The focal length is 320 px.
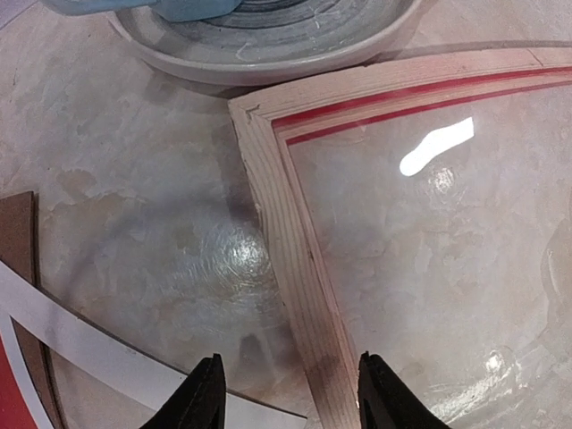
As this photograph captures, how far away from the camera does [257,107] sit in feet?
0.403

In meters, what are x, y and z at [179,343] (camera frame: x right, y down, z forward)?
(-0.049, 0.058, 0.129)

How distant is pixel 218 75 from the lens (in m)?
0.125

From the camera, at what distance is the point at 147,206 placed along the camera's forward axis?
0.139 meters

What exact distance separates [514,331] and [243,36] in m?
0.205

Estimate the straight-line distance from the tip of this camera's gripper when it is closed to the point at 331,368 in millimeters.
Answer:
25

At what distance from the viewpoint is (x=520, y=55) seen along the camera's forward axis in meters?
0.129

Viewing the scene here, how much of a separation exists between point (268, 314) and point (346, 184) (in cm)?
6.6

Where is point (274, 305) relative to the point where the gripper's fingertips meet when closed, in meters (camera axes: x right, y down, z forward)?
(-0.006, -0.012, 0.037)

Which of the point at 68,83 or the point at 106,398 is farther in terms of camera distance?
the point at 68,83

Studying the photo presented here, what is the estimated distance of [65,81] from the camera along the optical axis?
15.3 cm

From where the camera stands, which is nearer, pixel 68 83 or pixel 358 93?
pixel 358 93

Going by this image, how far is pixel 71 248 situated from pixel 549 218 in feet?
0.844

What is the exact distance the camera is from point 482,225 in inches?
5.26

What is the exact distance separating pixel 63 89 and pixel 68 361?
0.160m

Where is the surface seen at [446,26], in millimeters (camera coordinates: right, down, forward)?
(98, -115, 152)

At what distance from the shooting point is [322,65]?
12.4 cm

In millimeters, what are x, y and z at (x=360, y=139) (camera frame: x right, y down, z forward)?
(34, -35, 141)

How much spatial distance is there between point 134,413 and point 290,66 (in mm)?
178

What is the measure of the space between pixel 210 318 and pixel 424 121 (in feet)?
0.451

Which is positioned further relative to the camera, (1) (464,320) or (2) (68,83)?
(2) (68,83)

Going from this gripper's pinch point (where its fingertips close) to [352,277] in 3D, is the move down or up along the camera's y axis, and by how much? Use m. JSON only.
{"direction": "up", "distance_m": 0.024}

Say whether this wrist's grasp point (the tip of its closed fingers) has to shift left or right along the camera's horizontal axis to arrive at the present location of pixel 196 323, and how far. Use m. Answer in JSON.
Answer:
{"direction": "left", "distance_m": 0.041}

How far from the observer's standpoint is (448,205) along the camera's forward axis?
13.6 cm

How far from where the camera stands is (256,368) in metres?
0.127
